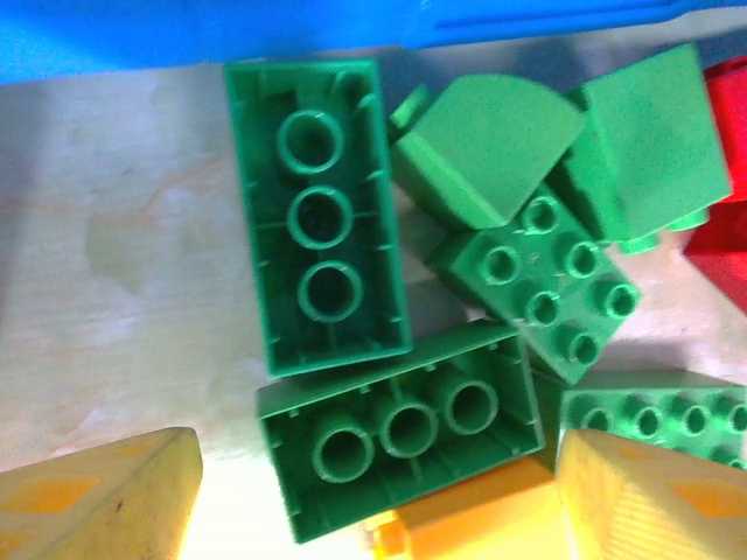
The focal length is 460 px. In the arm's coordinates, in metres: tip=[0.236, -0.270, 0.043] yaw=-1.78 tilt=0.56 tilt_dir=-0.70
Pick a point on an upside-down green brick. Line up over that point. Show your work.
Upside-down green brick: at (403, 426)
Where the gripper would land: (366, 407)
Offset right in the image ~ 0.010 m
Offset up in the image ~ -0.006 m
Image right, in the arm's axes = (cos(yaw), sin(yaw)) = (cos(-1.78), sin(-1.78)) = (-0.208, -0.978)
Image up, in the arm's axes = (-sin(yaw), cos(yaw)) = (0.978, -0.208)
Move = offset right * image right + offset up * image up = 0.010 * (-0.208, -0.978) + (-0.006) * (0.978, -0.208) = (-0.008, -0.009) m
Goal = tip + move = (0.236, -0.270) + (-0.008, -0.009) = (0.228, -0.279) m
Length of the move = sqrt((-0.008)**2 + (-0.009)**2) = 0.012 m
Already lined up (within 0.02 m)? 0.012 < 0.02, so yes
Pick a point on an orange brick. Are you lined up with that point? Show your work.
Orange brick: at (467, 525)
Where the gripper would land: (366, 407)
Offset right in the image ~ 0.020 m
Offset up in the image ~ -0.024 m
Image right, in the arm's axes = (cos(yaw), sin(yaw)) = (cos(-1.78), sin(-1.78)) = (-0.208, -0.978)
Image up, in the arm's axes = (-sin(yaw), cos(yaw)) = (0.978, -0.208)
Move = offset right * image right + offset up * image up = 0.020 * (-0.208, -0.978) + (-0.024) * (0.978, -0.208) = (-0.028, -0.015) m
Goal = tip + move = (0.236, -0.270) + (-0.028, -0.015) = (0.208, -0.285) m
Length of the move = sqrt((-0.028)**2 + (-0.015)**2) = 0.032 m
Lined up (within 0.02 m)? 0.032 >= 0.02, so no
